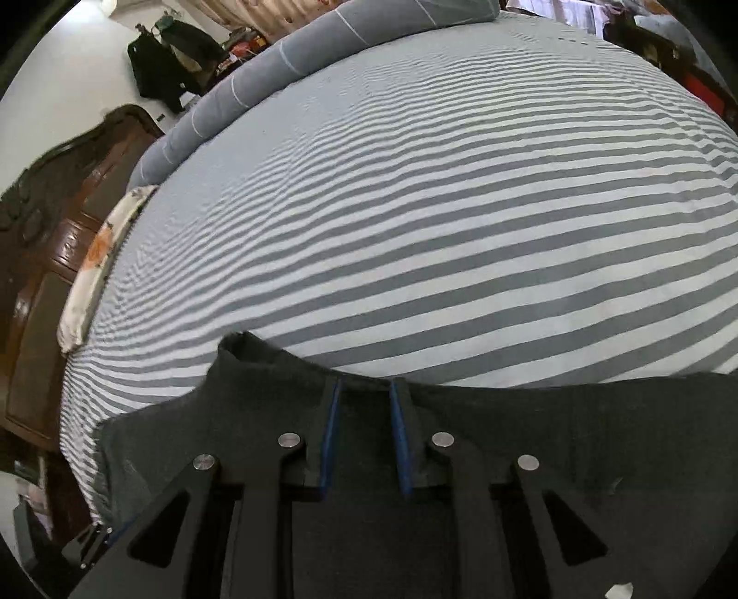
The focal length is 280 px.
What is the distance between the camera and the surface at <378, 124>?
It's 0.240m away.
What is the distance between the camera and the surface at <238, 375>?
It's 0.161m away.
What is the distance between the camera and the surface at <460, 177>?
It's 0.165m away.
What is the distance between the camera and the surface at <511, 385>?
It's 0.104m away.
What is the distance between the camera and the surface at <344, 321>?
It's 0.154m away.
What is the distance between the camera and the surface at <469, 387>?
It's 0.109m away.
